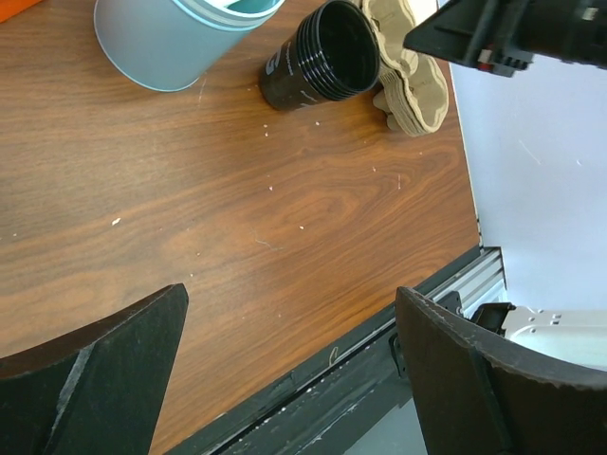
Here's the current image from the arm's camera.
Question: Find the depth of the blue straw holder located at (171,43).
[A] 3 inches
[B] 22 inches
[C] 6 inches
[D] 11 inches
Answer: [D]

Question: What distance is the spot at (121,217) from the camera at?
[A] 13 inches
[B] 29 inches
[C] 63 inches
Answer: [A]

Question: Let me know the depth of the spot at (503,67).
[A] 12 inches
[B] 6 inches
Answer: [A]

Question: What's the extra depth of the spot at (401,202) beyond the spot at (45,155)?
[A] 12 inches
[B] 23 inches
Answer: [A]

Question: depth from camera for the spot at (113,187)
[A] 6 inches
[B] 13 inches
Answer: [B]

